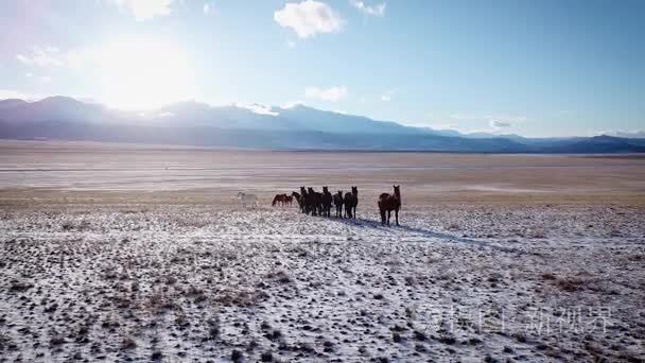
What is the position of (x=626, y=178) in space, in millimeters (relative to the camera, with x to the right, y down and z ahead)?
(39350, -343, 57969)

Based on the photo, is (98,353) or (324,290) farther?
(324,290)

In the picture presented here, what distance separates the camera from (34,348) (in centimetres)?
769

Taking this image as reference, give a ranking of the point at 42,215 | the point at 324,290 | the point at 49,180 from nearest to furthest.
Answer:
1. the point at 324,290
2. the point at 42,215
3. the point at 49,180

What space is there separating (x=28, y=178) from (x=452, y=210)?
44.8m

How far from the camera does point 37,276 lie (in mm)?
11852

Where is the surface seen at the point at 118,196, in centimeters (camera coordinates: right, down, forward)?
(-1509, 114, 3309)

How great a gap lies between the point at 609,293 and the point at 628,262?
370cm

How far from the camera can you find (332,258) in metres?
14.1

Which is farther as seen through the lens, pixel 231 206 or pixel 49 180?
pixel 49 180

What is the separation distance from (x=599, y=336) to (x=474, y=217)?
46.8 feet

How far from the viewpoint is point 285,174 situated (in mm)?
62312

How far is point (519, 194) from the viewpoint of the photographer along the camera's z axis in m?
37.8

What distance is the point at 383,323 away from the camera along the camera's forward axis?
8977 mm

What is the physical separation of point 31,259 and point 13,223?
808 cm

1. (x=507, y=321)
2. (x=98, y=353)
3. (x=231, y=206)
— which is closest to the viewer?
(x=98, y=353)

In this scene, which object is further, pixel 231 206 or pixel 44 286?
pixel 231 206

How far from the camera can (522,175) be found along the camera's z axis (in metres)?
63.4

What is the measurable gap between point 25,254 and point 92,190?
26.0m

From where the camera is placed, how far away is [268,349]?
7809 mm

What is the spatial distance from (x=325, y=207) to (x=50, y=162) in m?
69.8

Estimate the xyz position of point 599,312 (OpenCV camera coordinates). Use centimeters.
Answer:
(592, 280, 956)

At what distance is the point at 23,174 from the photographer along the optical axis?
2071 inches
